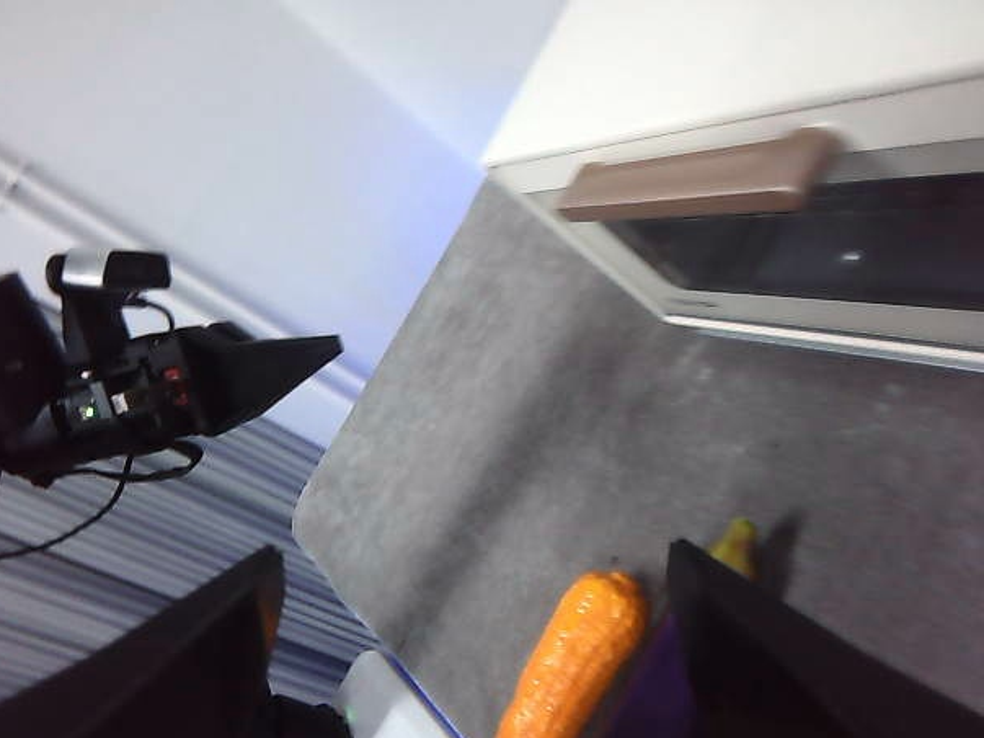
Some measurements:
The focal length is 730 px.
### which direction should the robot hand go, and how much, to face the eggplant at pixel (666, 702) straight on
I need it in cm. Use signs: + is right and up.
(9.0, -19.2)

### State the distance between the gripper fingertips and the corn cob at pixel (578, 668). I need it in cm.
31.2

### Report the distance the eggplant at pixel (666, 702) lies ahead of the fingertips along the gripper's heading. I need it in cm.
16.8

